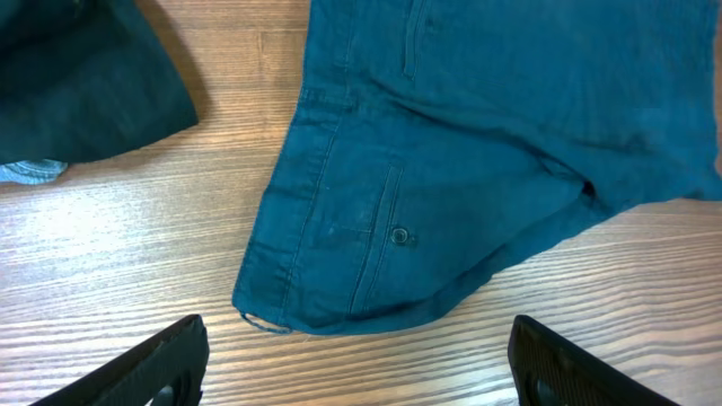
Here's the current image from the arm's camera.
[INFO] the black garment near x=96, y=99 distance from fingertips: 243 millimetres
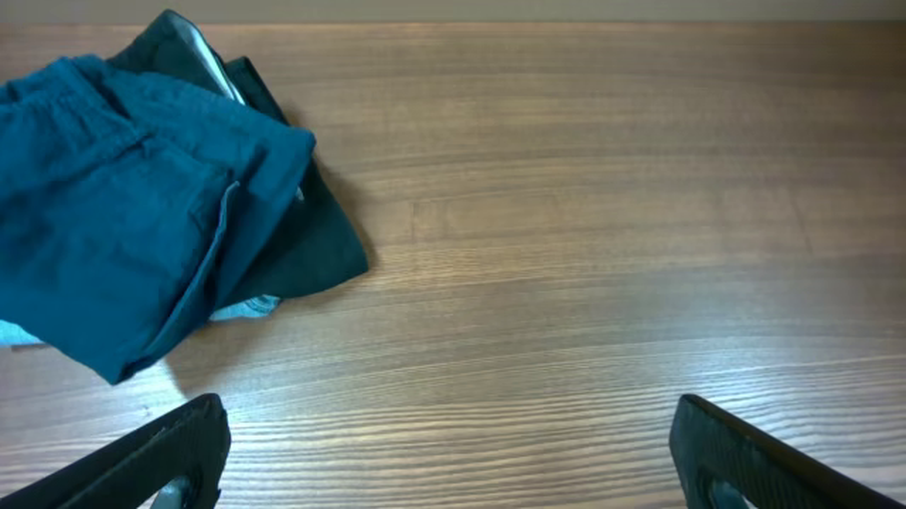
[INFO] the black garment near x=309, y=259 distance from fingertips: 369 millimetres
